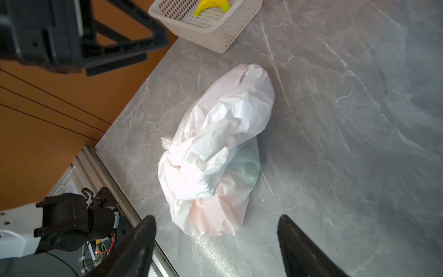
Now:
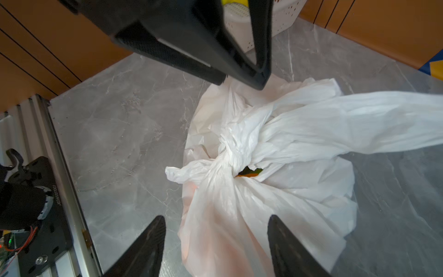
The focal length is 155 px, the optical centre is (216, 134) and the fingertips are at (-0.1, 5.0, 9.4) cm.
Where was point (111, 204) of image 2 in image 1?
[156, 205]
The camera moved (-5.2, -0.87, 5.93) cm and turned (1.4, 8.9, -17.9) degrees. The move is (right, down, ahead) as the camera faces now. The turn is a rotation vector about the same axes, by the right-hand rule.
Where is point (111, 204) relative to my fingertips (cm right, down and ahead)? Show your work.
Same point in image 1: (156, 205)
Lens distortion: small
Corrected for the turn = (156, 205) rotated by (-1.4, -8.9, 17.9) degrees = (104, 188)
Parallax in y = 188 - 204 = -16 px
Pixels from centre = 188 - 134 = 54 px
Depth = (focal length · move down - pixels from centre · move ahead) / parallax = (155 · (-0.87) - 54 · 5.93) / (-16) = (-134.85 - 320.22) / (-16) = -455.07 / (-16) = 28.4 cm
Right of the camera ≈ -19.1 cm
Down from the camera ≈ 12.0 cm
Offset = (right, down, depth) - fingertips = (-19.1, 12.0, 28.4) - (-0.1, 5.0, 9.4) = (-19.0, 7.0, 19.0) cm
Would the fingertips close on that exact spot? no
